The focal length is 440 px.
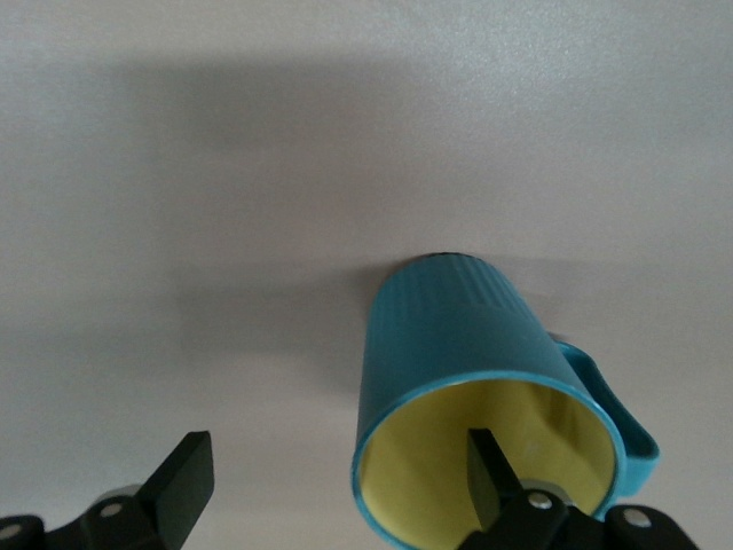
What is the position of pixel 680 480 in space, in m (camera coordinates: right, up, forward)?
(0.185, -0.121, 0.261)

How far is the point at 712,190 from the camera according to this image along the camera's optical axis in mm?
191

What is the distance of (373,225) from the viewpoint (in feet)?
0.656

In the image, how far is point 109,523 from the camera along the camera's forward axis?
9.9 cm

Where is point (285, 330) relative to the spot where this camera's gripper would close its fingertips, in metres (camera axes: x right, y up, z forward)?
(-0.031, 0.033, 0.059)

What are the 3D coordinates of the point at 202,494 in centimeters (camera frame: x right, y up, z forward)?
(-5.3, -7.0, 14.1)

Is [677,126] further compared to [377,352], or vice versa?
[677,126]

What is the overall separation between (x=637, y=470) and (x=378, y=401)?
3.87 inches

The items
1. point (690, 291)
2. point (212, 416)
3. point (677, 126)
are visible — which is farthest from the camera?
point (212, 416)

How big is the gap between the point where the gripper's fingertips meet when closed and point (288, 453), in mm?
108

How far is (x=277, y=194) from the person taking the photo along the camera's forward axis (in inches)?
7.66

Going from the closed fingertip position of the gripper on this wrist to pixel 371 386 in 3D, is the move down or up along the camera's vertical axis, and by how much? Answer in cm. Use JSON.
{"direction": "up", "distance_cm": 2.5}

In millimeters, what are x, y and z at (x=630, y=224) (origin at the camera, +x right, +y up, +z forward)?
(118, 24, 198)

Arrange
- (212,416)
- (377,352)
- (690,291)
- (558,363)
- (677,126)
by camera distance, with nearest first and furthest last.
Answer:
(558,363) < (377,352) < (677,126) < (690,291) < (212,416)

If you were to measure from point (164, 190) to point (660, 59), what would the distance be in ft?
0.690

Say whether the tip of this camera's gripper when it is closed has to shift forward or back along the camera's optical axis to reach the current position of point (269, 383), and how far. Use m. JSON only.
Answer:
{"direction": "forward", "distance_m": 0.073}

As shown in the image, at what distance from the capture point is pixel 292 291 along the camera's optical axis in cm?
21.4

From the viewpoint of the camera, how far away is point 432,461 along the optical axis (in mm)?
180

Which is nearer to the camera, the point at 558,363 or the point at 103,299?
the point at 558,363

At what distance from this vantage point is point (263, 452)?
0.256m

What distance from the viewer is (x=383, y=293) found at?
0.660 ft

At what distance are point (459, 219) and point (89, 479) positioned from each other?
10.52 inches

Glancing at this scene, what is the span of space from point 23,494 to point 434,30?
348 millimetres

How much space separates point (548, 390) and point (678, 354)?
0.337ft

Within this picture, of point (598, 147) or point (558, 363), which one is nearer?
point (558, 363)

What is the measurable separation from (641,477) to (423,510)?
0.254ft

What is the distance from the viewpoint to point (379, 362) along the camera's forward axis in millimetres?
149
